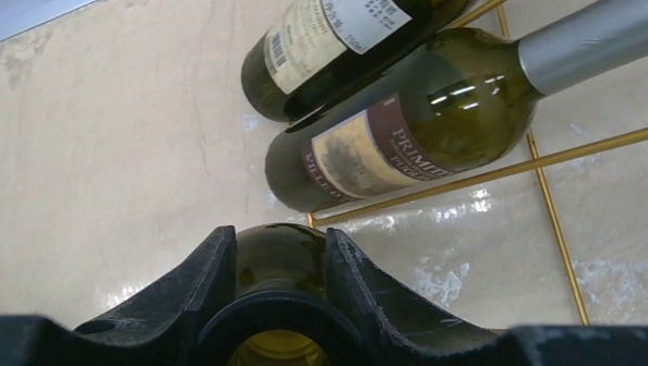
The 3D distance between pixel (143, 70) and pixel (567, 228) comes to 41 cm.
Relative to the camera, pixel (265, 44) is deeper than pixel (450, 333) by 28 cm.
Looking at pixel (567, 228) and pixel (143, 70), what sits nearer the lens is pixel (567, 228).
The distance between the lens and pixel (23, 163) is 48 cm.
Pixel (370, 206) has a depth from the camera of 41 cm.
